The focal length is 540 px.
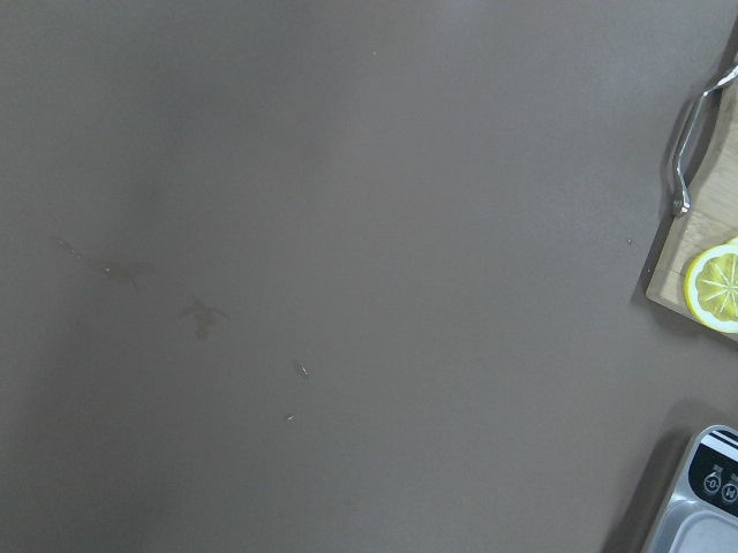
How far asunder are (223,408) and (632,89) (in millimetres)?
350

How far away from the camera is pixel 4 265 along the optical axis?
31.8 centimetres

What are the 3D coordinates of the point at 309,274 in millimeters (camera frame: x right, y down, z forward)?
(-38, -3, 342)

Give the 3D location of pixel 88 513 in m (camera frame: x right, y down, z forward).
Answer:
(-0.168, 0.140, 0.320)

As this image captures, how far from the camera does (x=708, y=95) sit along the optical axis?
1.247 feet

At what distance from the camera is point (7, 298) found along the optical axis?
12.51 inches

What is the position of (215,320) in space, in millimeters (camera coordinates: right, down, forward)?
(-96, 26, 333)

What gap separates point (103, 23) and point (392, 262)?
23.3 centimetres

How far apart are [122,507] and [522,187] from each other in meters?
0.324

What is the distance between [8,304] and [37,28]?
0.169 metres

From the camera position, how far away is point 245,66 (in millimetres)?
340

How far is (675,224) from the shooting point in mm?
370

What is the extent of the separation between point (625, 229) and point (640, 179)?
3.8 cm

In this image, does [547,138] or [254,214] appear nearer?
[254,214]

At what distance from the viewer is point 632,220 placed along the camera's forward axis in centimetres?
37.2

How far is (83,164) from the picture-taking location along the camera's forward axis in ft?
1.069

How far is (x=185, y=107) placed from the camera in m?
0.335

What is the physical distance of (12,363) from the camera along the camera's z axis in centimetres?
31.7

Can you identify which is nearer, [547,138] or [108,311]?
[108,311]

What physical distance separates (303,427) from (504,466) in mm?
135

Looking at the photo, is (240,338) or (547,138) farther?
(547,138)
